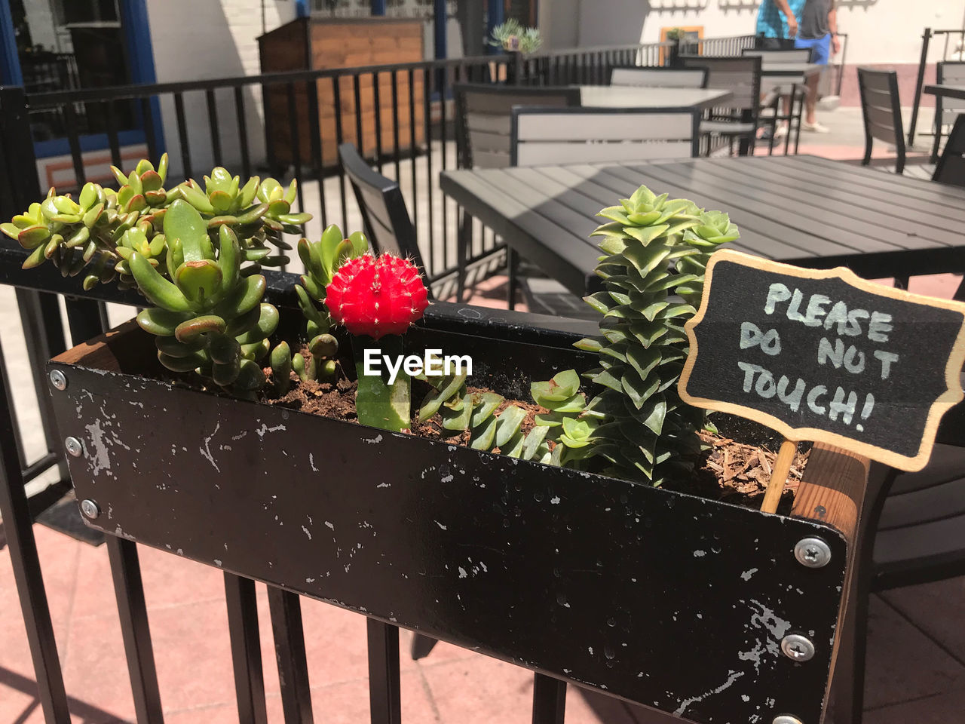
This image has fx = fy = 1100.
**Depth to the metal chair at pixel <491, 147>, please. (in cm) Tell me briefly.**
Looks like 344 cm.

